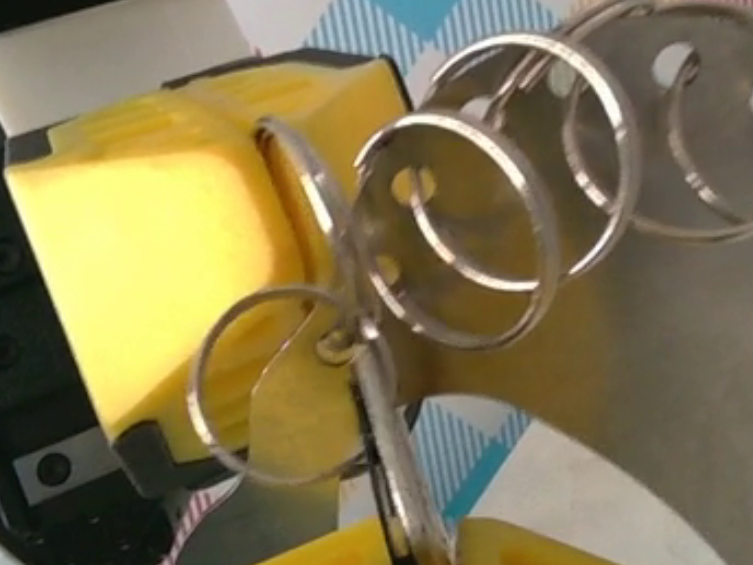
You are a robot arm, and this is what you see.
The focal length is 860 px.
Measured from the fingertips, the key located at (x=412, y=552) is 1.7 cm away.
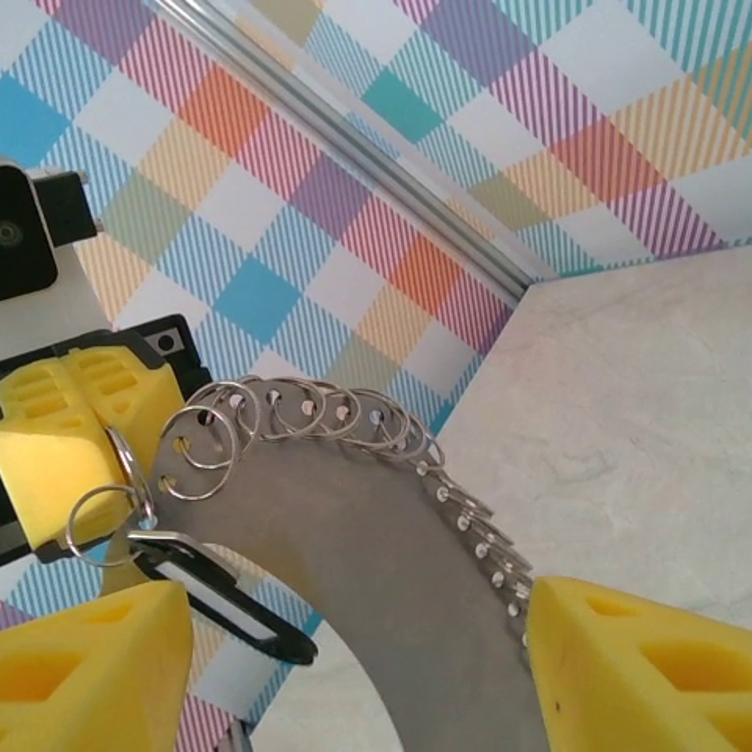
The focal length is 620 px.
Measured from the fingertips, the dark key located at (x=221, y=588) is 6.0 cm away.
